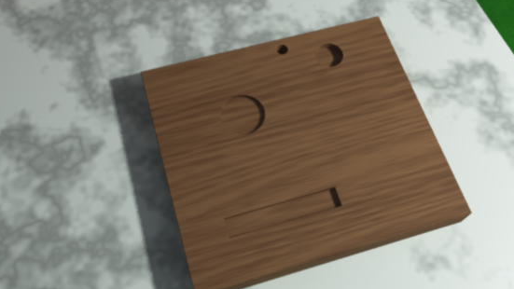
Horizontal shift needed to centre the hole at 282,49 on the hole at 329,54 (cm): 4
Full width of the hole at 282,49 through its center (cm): 1
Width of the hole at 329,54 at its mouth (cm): 2
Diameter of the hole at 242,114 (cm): 4
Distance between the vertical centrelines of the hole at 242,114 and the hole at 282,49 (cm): 7
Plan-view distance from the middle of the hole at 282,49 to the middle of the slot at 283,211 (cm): 14
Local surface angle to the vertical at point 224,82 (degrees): 90
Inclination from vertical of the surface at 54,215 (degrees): 90
